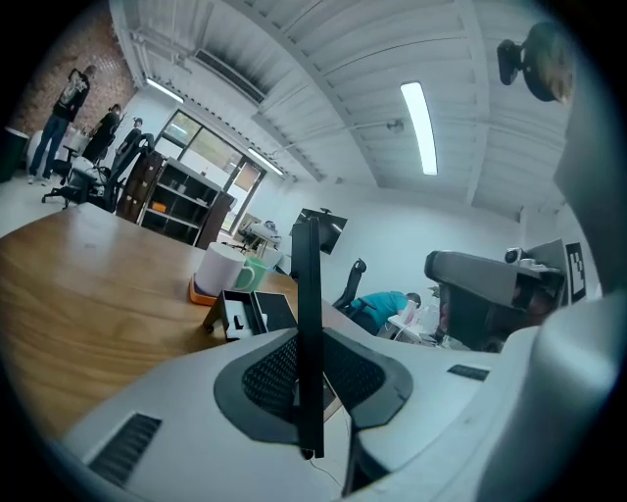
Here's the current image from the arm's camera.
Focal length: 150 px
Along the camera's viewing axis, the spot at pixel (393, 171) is 7.6 ft out.
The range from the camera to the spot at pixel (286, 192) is 15.1 ft.
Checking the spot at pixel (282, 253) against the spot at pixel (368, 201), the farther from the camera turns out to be the spot at pixel (282, 253).
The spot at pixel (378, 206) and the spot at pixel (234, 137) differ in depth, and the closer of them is the spot at pixel (378, 206).
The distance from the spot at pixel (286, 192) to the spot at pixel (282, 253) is 7.0 ft.
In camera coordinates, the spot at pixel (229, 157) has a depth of 12.3 ft.
